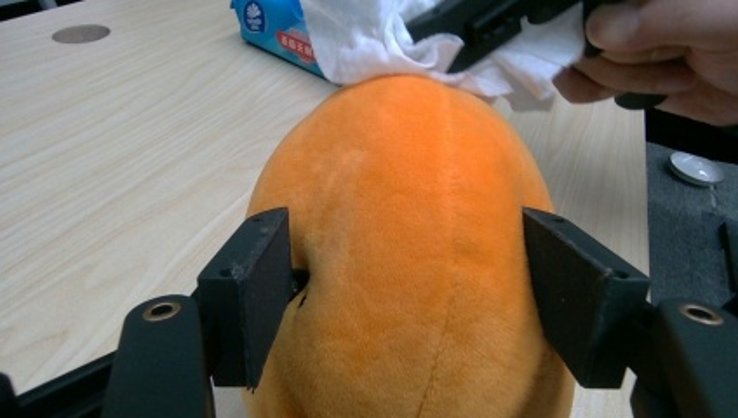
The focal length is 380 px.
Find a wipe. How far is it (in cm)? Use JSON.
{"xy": [364, 47], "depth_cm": 11.1}
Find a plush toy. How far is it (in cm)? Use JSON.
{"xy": [401, 173], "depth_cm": 8.3}
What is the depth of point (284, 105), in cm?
29.7
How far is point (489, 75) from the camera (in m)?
0.135
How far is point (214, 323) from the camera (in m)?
0.063
